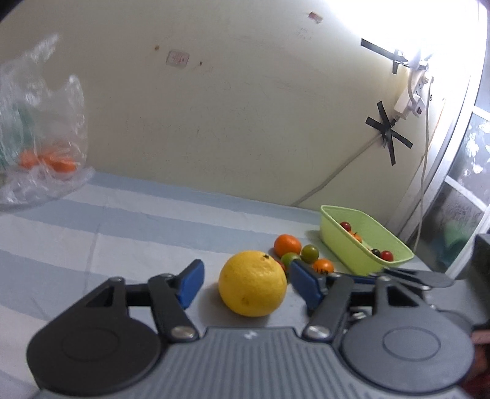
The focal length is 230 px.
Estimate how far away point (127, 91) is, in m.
0.29
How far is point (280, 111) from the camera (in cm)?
39.0
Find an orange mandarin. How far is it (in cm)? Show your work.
Pixel: (287, 245)
Opposite edges: (273, 247), (300, 242)
Span in pixels = √((300 - 273)² + (247 - 242)²) = 27 px
Physical span ≈ 3.8 cm
Depth = focal length × physical span / span in pixels = 230 × 3.8 / 27 = 32.4 cm
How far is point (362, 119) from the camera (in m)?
0.45
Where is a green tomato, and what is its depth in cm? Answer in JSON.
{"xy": [310, 253], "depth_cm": 30.9}
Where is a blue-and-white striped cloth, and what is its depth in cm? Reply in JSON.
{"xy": [122, 227], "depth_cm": 24.5}
